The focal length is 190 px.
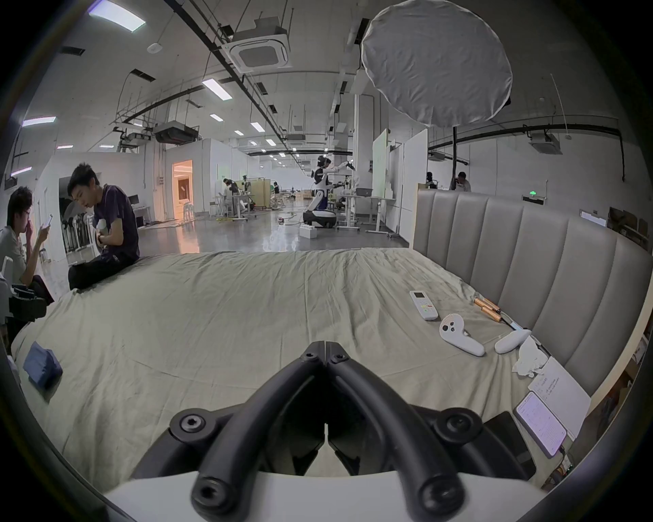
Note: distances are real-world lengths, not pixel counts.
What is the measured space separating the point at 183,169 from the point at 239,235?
4.971 metres

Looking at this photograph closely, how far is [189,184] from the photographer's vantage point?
558.4 centimetres

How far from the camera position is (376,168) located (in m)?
3.892

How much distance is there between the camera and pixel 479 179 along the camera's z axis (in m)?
5.697

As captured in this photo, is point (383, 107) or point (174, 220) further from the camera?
point (174, 220)

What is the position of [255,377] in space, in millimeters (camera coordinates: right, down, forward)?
(-127, 209, 293)

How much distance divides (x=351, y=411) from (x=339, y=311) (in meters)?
0.447

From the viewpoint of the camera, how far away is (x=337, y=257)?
0.910m

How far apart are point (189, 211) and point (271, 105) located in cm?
490.6

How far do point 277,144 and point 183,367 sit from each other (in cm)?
796.0

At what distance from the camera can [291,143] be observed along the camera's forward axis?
649.5cm

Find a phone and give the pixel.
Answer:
[543, 421]

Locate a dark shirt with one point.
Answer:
(124, 212)

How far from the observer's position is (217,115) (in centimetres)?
502.2

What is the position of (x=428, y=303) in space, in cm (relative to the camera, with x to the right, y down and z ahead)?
(29.4, 12.1, 50.4)

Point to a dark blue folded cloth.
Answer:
(41, 363)

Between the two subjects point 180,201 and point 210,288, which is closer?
point 210,288

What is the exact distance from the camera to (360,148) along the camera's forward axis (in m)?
5.104

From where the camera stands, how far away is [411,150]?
8.430 feet

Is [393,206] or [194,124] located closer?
[393,206]
